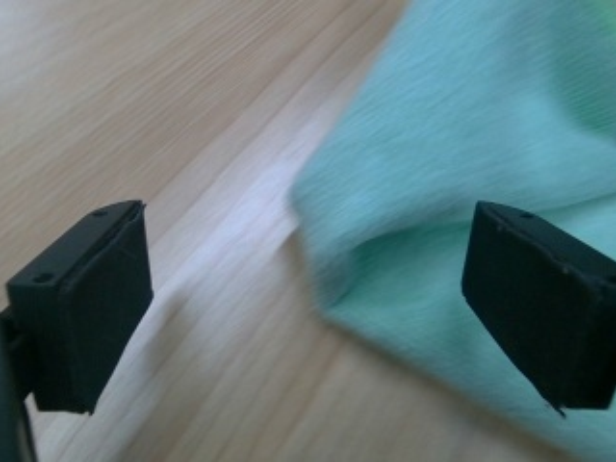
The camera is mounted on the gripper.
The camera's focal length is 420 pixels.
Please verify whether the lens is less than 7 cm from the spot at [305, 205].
nope
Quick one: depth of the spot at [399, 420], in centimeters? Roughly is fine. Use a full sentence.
The estimated depth of the spot at [399, 420] from the camera is 12 cm.
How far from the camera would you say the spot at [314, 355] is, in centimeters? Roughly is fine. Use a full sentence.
The camera is separated from the spot at [314, 355] by 12 cm.
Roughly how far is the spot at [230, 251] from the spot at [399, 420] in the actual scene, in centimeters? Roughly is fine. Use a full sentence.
The real-world distance between the spot at [230, 251] and the spot at [399, 420] is approximately 7 cm.
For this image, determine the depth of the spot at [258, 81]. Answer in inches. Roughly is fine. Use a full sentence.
The depth of the spot at [258, 81] is 6 in.
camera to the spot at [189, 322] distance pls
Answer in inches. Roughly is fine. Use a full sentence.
The distance from the camera to the spot at [189, 322] is 5 in.
